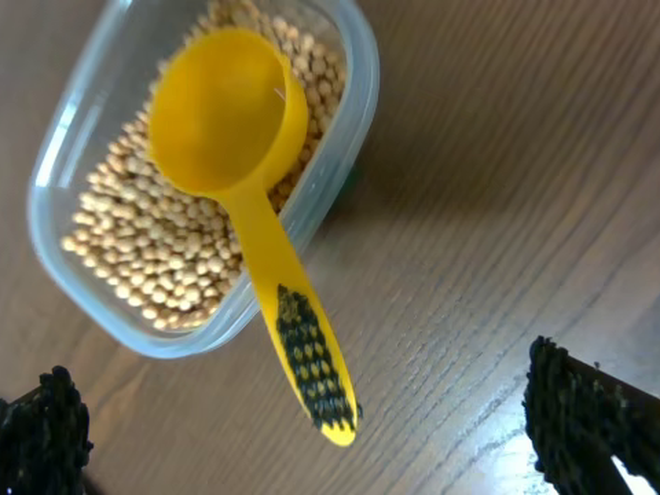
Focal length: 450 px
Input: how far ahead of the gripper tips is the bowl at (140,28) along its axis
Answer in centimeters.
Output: 13.7 cm ahead.
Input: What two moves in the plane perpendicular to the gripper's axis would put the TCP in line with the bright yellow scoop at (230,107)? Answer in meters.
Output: Shift 0.026 m to the left and 0.046 m up.
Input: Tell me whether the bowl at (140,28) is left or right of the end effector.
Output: Left, that's it.
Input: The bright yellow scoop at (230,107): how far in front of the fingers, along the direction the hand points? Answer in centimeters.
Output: 12.1 cm from the fingertips.
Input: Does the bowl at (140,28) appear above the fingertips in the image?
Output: Yes.
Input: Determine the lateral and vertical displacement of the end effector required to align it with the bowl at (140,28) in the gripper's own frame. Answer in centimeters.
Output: The alignment correction needed for the bowl at (140,28) in the gripper's frame is 6.5 cm to the left and 7.7 cm up.
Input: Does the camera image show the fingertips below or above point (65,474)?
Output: In the camera image, the fingertips are above point (65,474).
